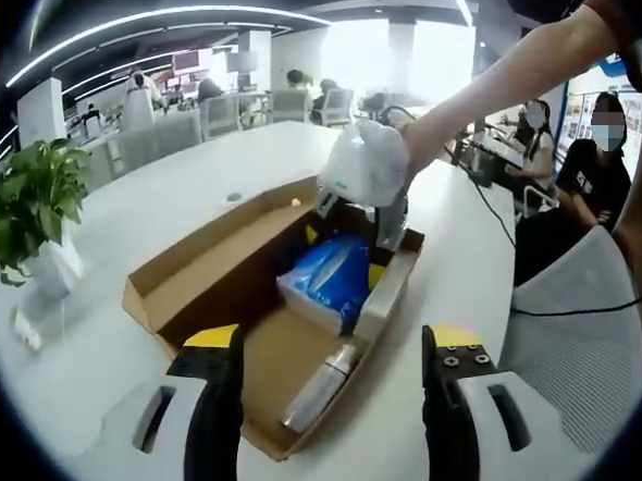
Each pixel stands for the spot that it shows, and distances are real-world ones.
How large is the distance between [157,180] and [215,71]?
3.782m

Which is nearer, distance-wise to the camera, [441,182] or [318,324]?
[318,324]

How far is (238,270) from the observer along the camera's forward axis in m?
0.231

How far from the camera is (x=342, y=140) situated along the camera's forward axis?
187 millimetres

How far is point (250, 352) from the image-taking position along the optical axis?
0.239m

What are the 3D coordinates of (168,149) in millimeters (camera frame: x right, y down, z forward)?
(-733, -422, 860)

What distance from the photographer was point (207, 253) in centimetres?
33.9

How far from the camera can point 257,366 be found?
225mm

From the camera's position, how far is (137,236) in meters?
0.386

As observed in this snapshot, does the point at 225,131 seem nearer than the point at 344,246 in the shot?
No

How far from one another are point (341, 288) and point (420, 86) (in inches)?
196.30

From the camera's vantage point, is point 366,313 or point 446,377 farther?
point 366,313

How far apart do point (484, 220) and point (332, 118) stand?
2.974 meters

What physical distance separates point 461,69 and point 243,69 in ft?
13.366

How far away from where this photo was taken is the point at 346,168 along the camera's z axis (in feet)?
0.605

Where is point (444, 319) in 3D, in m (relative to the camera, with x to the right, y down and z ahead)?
(0.172, 0.112, 0.277)

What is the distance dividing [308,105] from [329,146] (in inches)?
80.42

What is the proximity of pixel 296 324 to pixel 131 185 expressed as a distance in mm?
763

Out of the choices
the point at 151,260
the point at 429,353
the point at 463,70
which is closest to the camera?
the point at 429,353

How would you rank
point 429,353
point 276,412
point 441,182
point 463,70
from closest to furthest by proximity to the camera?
point 429,353 < point 276,412 < point 441,182 < point 463,70

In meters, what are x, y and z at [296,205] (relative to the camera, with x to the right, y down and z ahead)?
(-0.042, -0.060, 0.390)

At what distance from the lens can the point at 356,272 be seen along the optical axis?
0.273 metres

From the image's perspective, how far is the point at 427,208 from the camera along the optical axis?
0.494 m
